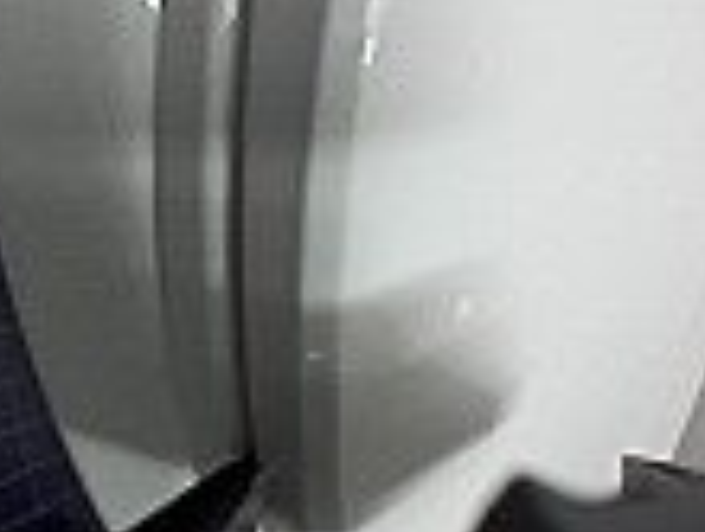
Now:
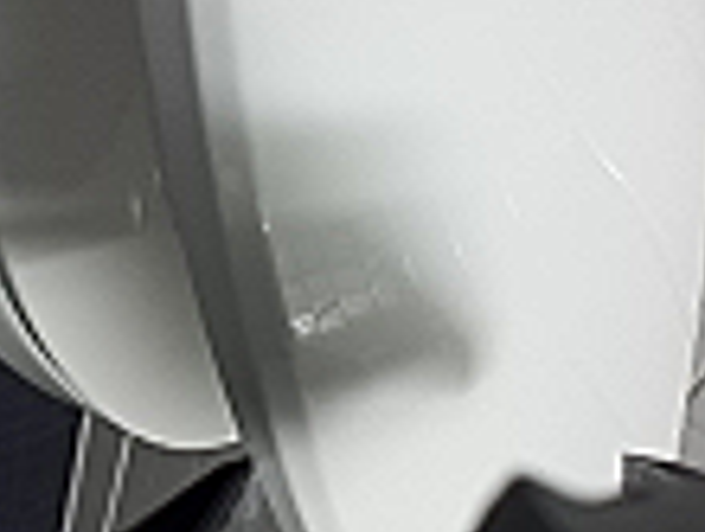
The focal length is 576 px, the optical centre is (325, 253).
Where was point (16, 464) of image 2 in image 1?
out of view
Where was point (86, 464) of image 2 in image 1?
out of view
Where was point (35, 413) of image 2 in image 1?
out of view
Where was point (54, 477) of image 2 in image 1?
out of view
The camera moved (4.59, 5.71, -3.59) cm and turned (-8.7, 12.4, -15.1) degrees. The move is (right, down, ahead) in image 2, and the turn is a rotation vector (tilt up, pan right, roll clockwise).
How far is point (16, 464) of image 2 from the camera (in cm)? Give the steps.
Match in image 1: out of view, so can't triangulate
Depth by eye: about 93.2 cm
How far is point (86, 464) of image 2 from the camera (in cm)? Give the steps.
Match in image 1: out of view, so can't triangulate
Depth by eye: about 97.9 cm
